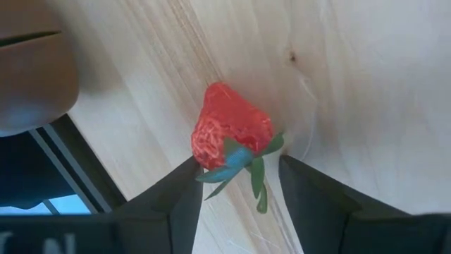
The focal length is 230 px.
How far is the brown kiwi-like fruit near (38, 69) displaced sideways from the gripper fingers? For the brown kiwi-like fruit near (38, 69): 8.2 cm to the left.
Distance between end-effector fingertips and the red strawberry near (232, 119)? Roughly 3.7 cm.
